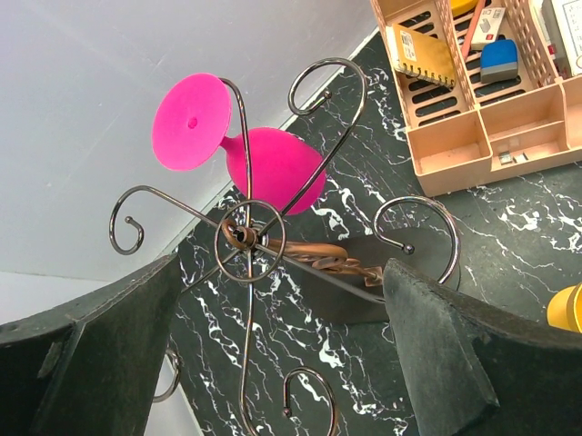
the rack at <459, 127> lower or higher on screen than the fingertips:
higher
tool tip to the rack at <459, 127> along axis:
29.6 cm
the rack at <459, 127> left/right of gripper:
right
